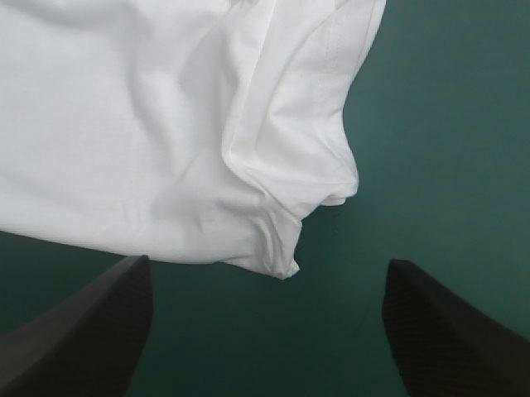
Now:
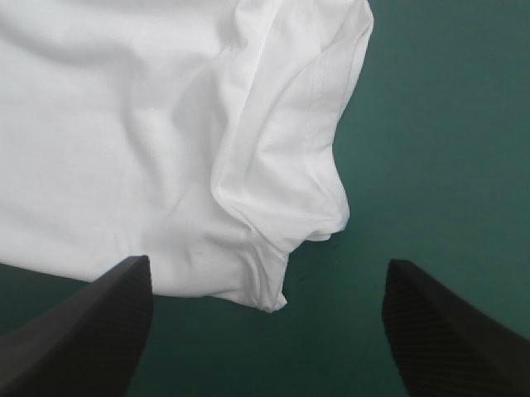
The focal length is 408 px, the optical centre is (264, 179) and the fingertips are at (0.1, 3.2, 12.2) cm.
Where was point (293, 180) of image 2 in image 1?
[306, 144]
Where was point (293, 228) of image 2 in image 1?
[308, 193]
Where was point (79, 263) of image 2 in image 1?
[88, 231]
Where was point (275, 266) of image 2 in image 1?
[289, 232]
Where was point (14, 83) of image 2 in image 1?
[14, 47]
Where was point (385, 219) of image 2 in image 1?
[394, 187]
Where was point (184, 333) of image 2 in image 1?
[195, 300]
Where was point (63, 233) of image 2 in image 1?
[69, 202]
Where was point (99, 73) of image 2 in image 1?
[103, 34]
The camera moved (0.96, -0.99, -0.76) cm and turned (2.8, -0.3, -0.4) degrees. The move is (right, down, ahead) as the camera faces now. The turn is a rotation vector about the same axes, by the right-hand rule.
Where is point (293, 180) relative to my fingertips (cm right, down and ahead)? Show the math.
Match in image 1: (306, 144)
Lens distortion: small
Corrected for the turn = (306, 144) rotated by (-2.8, 0.3, 0.4) degrees = (308, 164)
Disparity in y = 164 − 180 = -16 px
Pixels from centre = 164 − 179 = -15 px
Depth = (focal length × move down − pixels from centre × move ahead) / disparity = (408 × (-0.99) − (-15) × (-0.76)) / (-16) = (-403.92 − 11.4) / (-16) = -415.32 / (-16) = 26.0 cm
Right of the camera = (x − centre x) × depth / focal length = (293 − 264) × 26.0 / 408 = 1.8 cm
Down from the camera = (y − centre y) × depth / focal length = (180 − 179) × 26.0 / 408 = 0.1 cm
From the fingertips = (right, down, depth) − fingertips = (1.8, 0.1, 26.0) − (0.1, 3.2, 12.2) = (1.7, -3.1, 13.8) cm
Between the fingers? no
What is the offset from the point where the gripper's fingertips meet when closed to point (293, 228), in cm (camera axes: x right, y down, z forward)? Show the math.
Match in image 1: (308, 193)
Lens distortion: small
Corrected for the turn = (308, 193) rotated by (-2.8, 0.3, 0.4) degrees = (310, 213)
Disparity in x = 310 − 293 = 17 px
Pixels from centre = 310 − 264 = 46 px
Depth = (focal length × move right − pixels from centre × move ahead) / disparity = (408 × 0.96 − 46 × (-0.76)) / 17 = (391.68 − (-34.96)) / 17 = 426.64 / 17 = 25.1 cm
Right of the camera = (x − centre x) × depth / focal length = (293 − 264) × 25.1 / 408 = 1.8 cm
Down from the camera = (y − centre y) × depth / focal length = (228 − 179) × 25.1 / 408 = 3.0 cm
From the fingertips = (right, down, depth) − fingertips = (1.8, 3.0, 25.1) − (0.1, 3.2, 12.2) = (1.7, -0.2, 12.9) cm
Between the fingers? no
